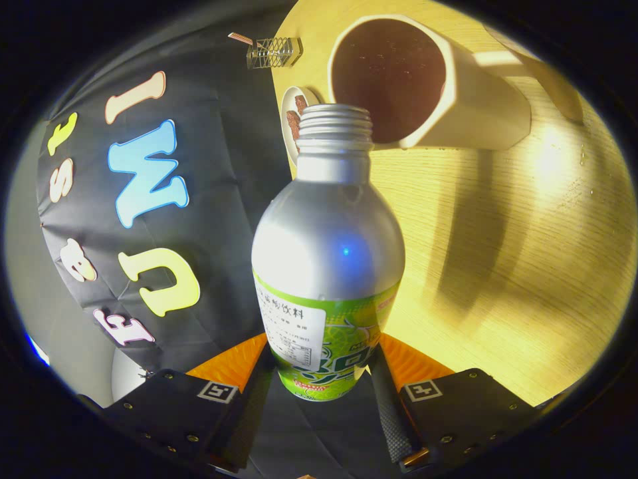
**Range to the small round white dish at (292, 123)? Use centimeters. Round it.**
It's about 44 cm away.

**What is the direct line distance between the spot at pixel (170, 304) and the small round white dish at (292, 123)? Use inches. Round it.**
About 34 in, straight-line.

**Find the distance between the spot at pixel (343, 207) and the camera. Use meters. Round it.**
Estimated at 0.07 m.

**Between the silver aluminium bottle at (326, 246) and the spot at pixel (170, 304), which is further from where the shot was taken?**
The spot at pixel (170, 304) is more distant.

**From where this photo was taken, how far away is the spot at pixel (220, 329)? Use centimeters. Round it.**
Around 79 cm.

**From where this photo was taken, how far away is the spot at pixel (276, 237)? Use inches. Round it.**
Estimated at 3 in.

